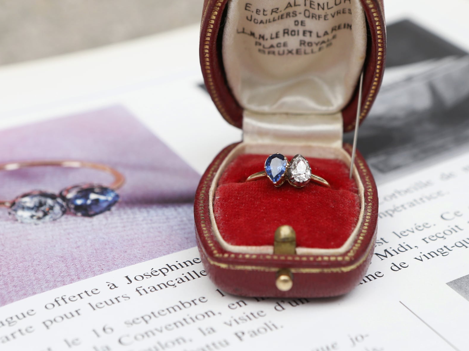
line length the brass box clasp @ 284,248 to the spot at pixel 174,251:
3cm
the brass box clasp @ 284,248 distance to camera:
21cm
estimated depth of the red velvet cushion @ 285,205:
22cm
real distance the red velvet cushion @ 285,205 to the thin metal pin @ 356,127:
3cm
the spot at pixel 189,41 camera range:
31cm
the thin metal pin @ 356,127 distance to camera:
24cm
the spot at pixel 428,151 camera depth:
26cm
